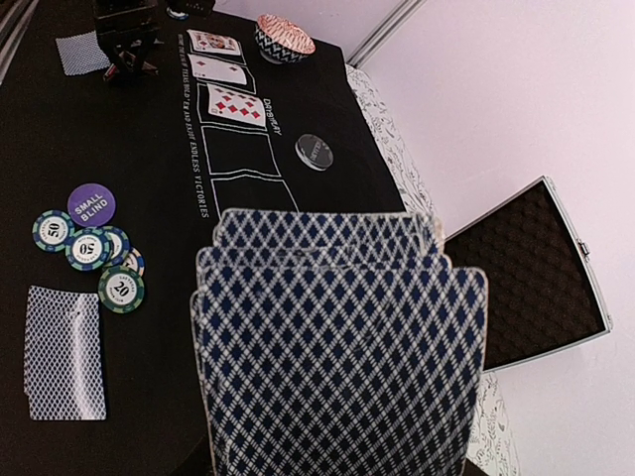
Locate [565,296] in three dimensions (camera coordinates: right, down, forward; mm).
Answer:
(295, 72, 328)

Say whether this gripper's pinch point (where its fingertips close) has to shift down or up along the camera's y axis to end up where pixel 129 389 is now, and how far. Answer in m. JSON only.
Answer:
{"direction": "down", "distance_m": 0.065}

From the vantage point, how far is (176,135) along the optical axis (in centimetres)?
34.8

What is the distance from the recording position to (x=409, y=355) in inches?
2.37

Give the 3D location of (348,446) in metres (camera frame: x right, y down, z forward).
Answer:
(0.006, 0.042, 0.058)

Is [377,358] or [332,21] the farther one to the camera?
[332,21]

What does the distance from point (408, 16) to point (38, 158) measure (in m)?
0.767

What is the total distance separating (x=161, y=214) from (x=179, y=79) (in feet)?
0.681

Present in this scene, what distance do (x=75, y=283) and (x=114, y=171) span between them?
0.119m

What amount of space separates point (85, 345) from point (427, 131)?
25.97 inches

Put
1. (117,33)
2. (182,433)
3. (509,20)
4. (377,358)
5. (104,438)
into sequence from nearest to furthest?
(377,358)
(104,438)
(182,433)
(117,33)
(509,20)

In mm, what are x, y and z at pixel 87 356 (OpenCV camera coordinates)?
(-174, 91, 202)

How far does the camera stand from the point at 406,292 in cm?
6.1

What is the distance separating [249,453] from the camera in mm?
56

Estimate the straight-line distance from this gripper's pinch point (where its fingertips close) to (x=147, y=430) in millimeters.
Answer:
198

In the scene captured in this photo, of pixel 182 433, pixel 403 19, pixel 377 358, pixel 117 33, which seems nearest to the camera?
pixel 377 358

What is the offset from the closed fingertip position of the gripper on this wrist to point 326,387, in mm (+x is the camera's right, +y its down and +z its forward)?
(0, -24, -34)

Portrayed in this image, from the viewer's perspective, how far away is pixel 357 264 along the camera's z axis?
6.6cm

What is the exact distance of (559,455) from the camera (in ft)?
1.288

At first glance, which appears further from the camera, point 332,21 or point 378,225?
point 332,21

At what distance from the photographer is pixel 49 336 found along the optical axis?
0.626 ft

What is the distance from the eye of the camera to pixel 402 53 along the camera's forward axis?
0.678 meters

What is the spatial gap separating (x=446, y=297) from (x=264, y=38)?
21.46 inches

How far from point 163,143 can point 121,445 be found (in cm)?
29.6

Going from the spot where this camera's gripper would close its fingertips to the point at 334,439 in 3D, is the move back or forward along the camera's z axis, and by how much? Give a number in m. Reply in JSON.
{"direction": "back", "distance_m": 0.035}

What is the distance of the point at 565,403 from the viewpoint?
1.334 feet

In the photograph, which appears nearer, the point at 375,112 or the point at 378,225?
the point at 378,225
